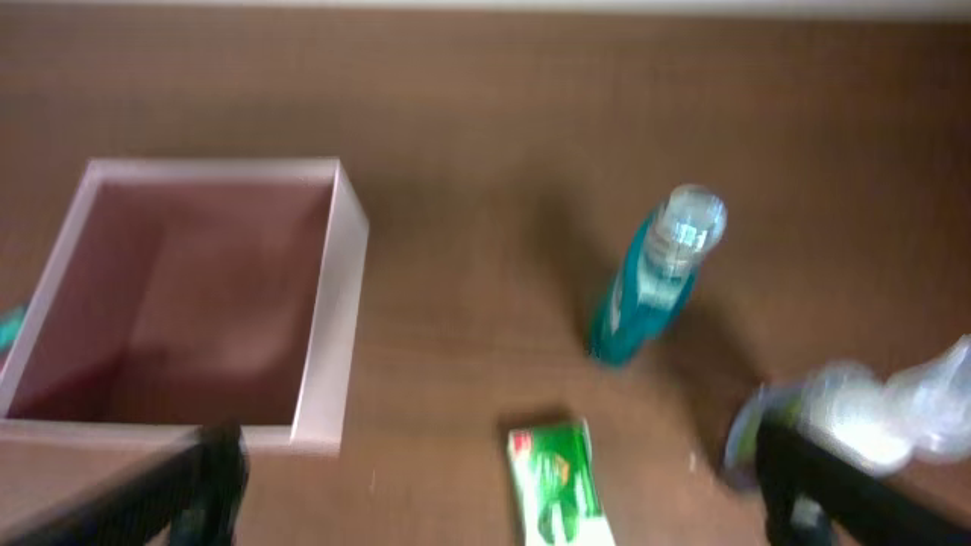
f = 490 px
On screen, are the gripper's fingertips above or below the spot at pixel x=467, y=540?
above
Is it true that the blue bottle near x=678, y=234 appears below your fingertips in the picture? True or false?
false
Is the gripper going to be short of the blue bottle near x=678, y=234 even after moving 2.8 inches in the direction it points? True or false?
true
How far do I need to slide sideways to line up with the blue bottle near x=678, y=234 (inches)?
right by 3.7 inches
